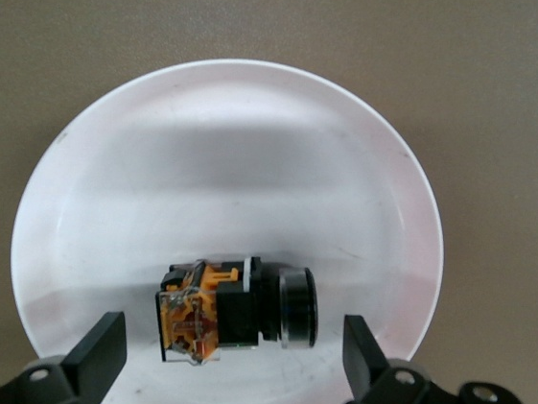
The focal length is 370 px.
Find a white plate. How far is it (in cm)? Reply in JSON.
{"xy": [222, 168], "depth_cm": 16.6}
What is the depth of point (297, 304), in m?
0.157
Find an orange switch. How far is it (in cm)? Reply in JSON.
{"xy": [236, 318], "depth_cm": 15.4}
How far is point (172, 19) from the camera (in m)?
0.153
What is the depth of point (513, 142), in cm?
17.6
